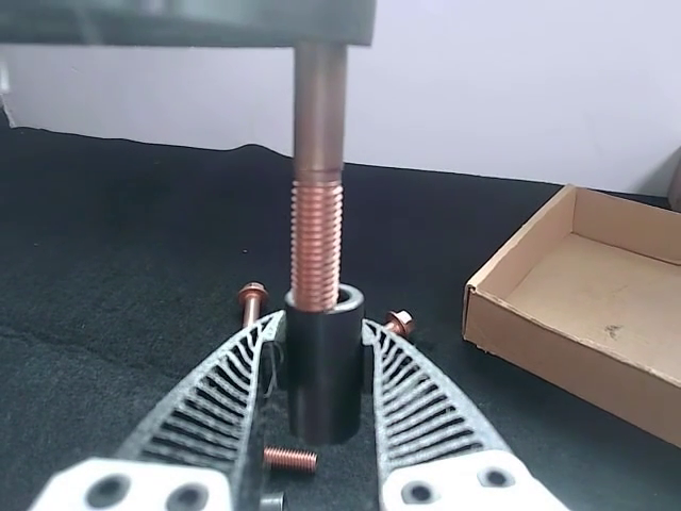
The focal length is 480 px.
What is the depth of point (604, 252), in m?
0.342
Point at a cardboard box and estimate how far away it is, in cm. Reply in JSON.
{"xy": [596, 309], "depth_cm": 29.5}
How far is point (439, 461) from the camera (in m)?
0.081
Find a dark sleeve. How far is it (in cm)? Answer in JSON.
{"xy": [325, 373], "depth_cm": 11.7}
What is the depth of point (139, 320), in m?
0.327
